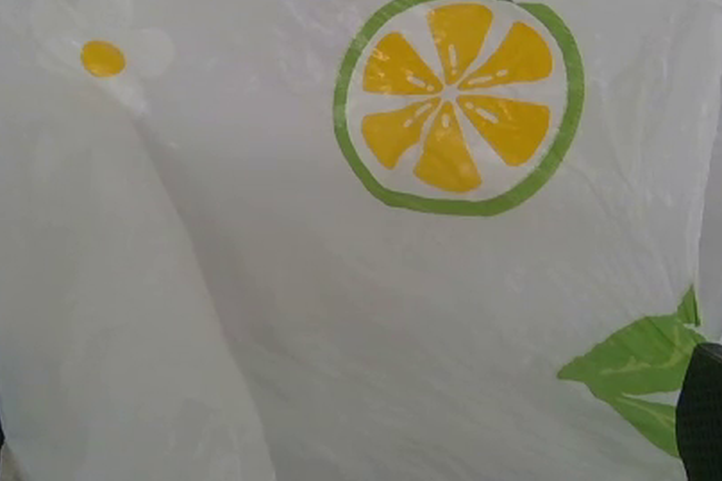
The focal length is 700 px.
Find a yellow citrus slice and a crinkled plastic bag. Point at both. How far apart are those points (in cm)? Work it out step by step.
Yellow citrus slice: pixel (431, 145), depth ≈ 18.3 cm
Crinkled plastic bag: pixel (435, 101), depth ≈ 18.4 cm
Difference across the image ≈ 1.2 cm
Depth difference = 18.4 − 18.3 = 0.1 cm
Straight-line distance = √(difference across the image² + depth difference²) = √(1.2² + 0.1²) = 1.2 cm
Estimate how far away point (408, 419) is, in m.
0.15
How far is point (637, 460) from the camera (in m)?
0.14
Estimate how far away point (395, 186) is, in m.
0.18
